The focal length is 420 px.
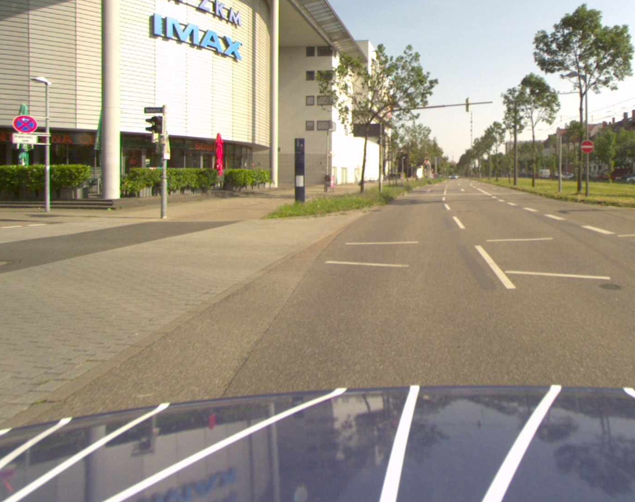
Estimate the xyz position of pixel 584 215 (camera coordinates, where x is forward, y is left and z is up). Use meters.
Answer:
(16.29, -11.73, 1.37)

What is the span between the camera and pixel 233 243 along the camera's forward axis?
10739mm

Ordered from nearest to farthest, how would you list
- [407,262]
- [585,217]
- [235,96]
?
[407,262] < [585,217] < [235,96]

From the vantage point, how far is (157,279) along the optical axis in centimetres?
757

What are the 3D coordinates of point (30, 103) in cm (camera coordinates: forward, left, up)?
(2479, 1436, 788)

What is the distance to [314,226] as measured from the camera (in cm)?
1367

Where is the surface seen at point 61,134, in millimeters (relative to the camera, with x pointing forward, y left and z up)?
(26771, 13893, 6813)

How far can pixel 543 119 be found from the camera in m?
29.8

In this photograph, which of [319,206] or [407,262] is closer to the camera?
[407,262]

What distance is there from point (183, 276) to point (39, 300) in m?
1.78

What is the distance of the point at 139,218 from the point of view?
16102mm

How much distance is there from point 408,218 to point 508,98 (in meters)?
23.1

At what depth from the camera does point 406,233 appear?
37.1ft

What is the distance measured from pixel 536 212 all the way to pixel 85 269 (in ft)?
60.7

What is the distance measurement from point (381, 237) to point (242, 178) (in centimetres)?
1822

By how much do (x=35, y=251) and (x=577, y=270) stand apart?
35.7ft

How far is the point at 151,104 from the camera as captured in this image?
27009mm

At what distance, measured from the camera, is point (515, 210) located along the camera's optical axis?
2084 cm

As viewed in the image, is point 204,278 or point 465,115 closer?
point 204,278

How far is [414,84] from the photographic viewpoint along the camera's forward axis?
19.2m

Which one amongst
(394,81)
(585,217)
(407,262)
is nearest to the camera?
(407,262)

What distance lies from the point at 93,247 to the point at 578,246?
1140 cm
